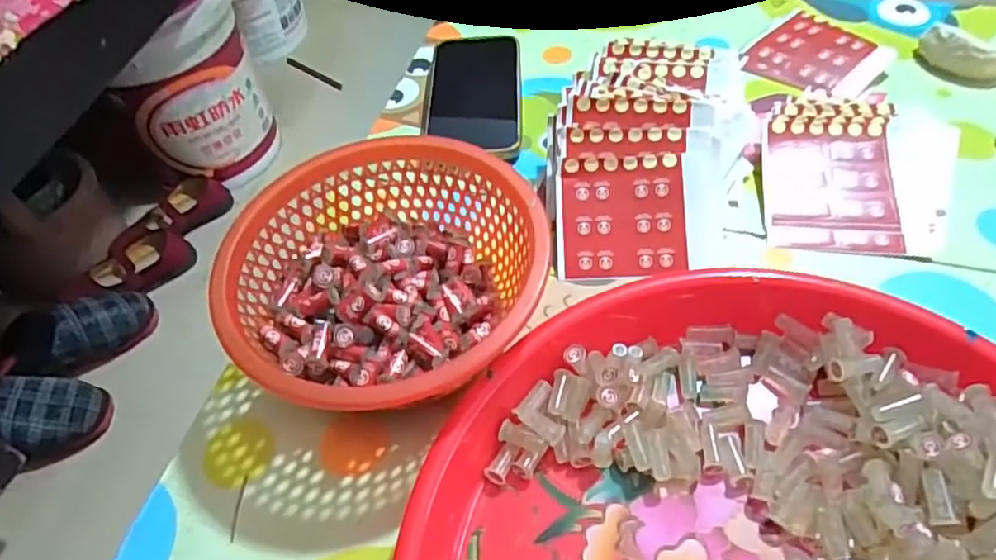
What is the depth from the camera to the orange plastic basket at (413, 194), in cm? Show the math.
Edges: (209, 277), (548, 277)
Actual size parallel to the image plane: about 19.4 cm
Apparent size = 548 - 209 = 339 px
Focal length: about 650 px
Depth = focal length * actual size / apparent size = 650 * 19.4 / 339 = 37.2 cm
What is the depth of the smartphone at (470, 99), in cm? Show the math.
Edges: (507, 35), (507, 161)
Actual size parallel to the image plane: about 10.2 cm
Apparent size = 161 - 35 = 126 px
Depth = focal length * actual size / apparent size = 650 * 10.2 / 126 = 52.6 cm
